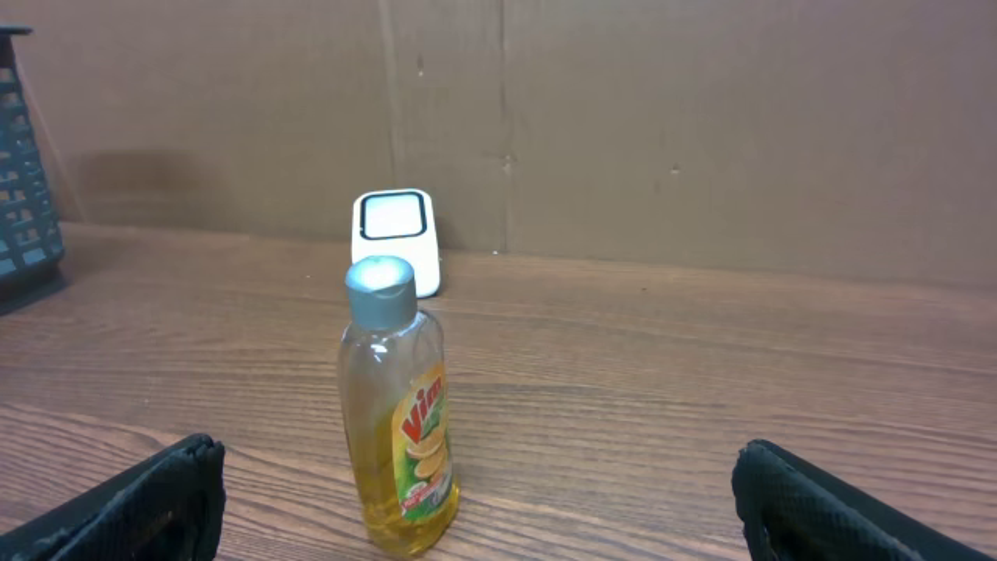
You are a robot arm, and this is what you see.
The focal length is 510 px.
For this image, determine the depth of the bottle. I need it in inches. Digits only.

9.2

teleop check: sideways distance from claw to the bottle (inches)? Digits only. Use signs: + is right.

-1.9

